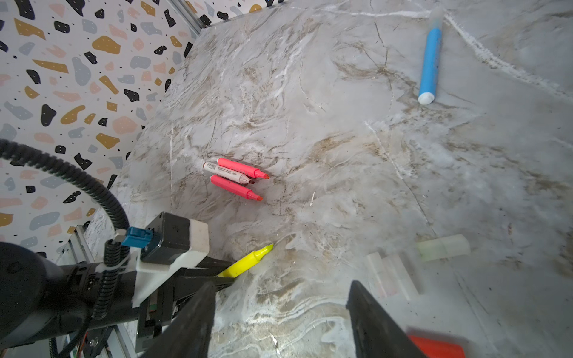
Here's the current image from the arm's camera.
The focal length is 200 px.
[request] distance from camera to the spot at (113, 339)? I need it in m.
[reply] 0.347 m
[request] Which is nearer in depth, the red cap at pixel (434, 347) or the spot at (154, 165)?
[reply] the red cap at pixel (434, 347)
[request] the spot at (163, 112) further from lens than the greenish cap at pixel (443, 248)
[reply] yes
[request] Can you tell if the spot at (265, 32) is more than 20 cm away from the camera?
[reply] yes
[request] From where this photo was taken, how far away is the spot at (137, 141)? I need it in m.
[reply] 0.616 m
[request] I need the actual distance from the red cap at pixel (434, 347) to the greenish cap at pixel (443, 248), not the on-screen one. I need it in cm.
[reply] 7.1 cm
